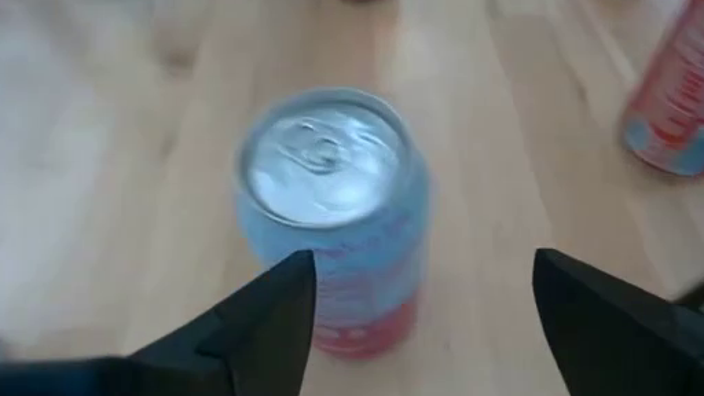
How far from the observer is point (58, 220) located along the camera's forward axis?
28.1 cm

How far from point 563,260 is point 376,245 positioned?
5.3cm

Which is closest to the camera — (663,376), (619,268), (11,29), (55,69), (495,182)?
(663,376)

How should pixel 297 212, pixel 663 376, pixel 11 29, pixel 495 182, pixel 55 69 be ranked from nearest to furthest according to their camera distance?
pixel 663 376 < pixel 297 212 < pixel 495 182 < pixel 55 69 < pixel 11 29

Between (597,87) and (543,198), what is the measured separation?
0.110 metres

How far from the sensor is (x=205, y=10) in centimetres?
39.8

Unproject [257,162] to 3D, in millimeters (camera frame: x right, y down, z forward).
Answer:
(-28, -10, 135)

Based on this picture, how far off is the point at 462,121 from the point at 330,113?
0.178 m

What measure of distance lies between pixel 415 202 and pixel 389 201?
0.012m

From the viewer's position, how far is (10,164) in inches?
12.29

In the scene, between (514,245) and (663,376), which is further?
(514,245)

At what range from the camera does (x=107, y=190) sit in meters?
0.292

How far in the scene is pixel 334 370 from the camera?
215 mm

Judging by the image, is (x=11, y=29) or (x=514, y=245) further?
(x=11, y=29)

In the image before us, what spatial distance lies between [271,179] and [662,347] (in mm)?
101

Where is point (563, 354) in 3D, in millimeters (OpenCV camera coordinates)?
(44, 33, 91)

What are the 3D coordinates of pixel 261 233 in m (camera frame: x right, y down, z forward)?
(-0.026, 0.010, 0.131)

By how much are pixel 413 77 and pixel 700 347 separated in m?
0.289

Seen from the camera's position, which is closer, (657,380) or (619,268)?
(657,380)

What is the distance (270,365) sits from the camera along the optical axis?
0.076 metres

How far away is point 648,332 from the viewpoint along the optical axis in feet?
0.212

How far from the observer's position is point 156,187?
0.948 feet

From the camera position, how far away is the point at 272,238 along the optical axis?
0.130 metres
